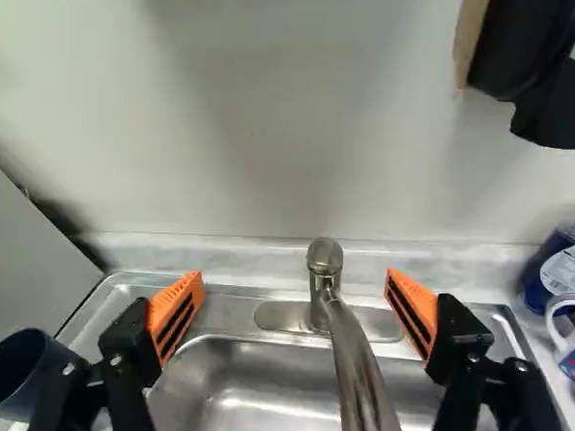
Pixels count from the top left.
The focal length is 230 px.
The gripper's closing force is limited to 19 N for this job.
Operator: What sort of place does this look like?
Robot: A sink area against a pale wall
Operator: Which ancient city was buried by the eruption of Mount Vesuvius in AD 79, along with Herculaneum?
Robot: Pompeii
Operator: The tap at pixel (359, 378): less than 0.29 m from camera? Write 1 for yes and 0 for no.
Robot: 1
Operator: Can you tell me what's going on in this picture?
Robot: Two orange-tipped gripper fingers are held over a stainless steel sink with a faucet, with a pale wall behind it and a few items around the edges.
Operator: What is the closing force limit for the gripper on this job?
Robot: The closing force is limited to 19 N.
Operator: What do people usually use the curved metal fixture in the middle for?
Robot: It is normally used to turn on and direct running water.
